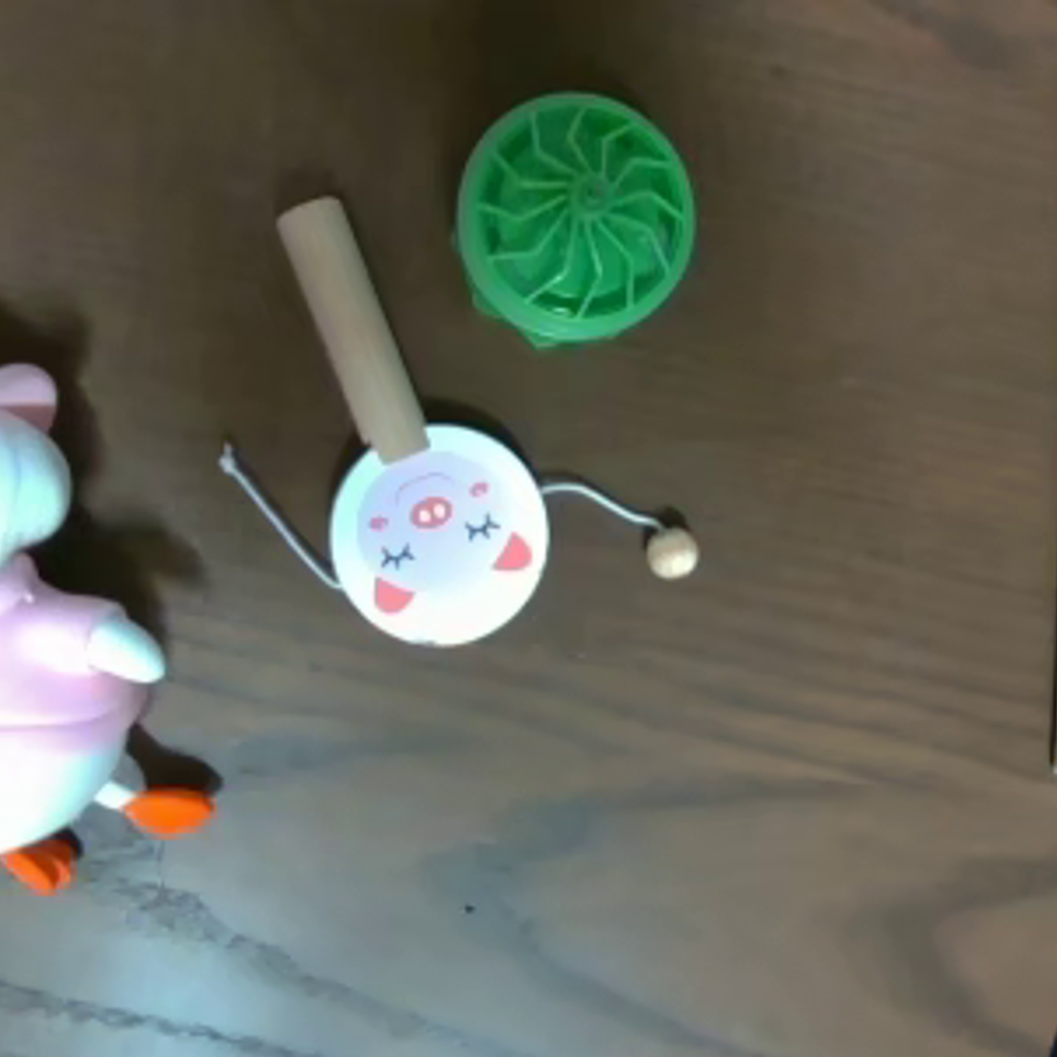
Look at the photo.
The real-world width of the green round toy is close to 5.1 centimeters.
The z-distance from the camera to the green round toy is 23.8 centimeters.
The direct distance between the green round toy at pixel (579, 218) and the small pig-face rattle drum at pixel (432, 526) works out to 7.3 centimeters.
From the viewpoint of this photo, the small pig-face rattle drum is 25.7 centimeters away.
